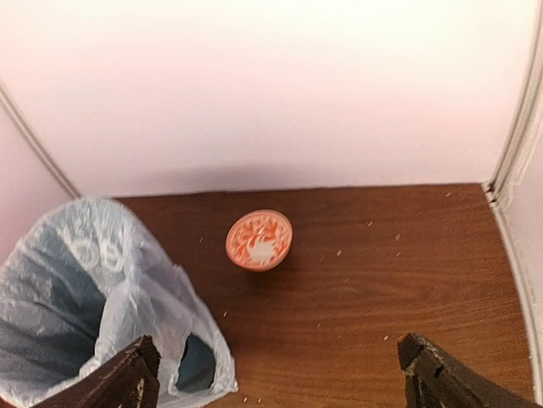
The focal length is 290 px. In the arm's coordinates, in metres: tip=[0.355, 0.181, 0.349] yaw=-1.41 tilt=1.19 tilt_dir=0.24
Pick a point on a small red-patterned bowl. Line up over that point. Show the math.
Small red-patterned bowl: at (259, 240)
Where the gripper would land: (329, 405)
Error right in the picture ≈ -0.101 m
Error up in the picture ≈ 0.295 m
Picture right, in the arm's axes = (cos(yaw), sin(yaw)) = (cos(-1.41), sin(-1.41)) = (0.160, -0.987)
Picture up, in the arm's axes = (-sin(yaw), cos(yaw)) = (0.987, 0.160)
Move = error right × picture right + error up × picture up = -0.101 × (0.160, -0.987) + 0.295 × (0.987, 0.160) = (0.275, 0.147) m
Target = tip + move = (0.355, 0.181) + (0.275, 0.147) = (0.630, 0.328) m
Length of the move = √(0.275² + 0.147²) = 0.312 m
Already lined up (within 0.02 m)? 0.312 ≥ 0.02, so no
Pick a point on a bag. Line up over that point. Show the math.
Bag: at (89, 282)
Where the gripper would land: (329, 405)
Error right in the picture ≈ -0.290 m
Error up in the picture ≈ 0.123 m
Picture right, in the arm's axes = (cos(yaw), sin(yaw)) = (cos(-1.41), sin(-1.41)) = (0.160, -0.987)
Picture up, in the arm's axes = (-sin(yaw), cos(yaw)) = (0.987, 0.160)
Move = error right × picture right + error up × picture up = -0.290 × (0.160, -0.987) + 0.123 × (0.987, 0.160) = (0.075, 0.306) m
Target = tip + move = (0.355, 0.181) + (0.075, 0.306) = (0.430, 0.487) m
Length of the move = √(0.075² + 0.306²) = 0.315 m
Already lined up (within 0.02 m)? 0.315 ≥ 0.02, so no
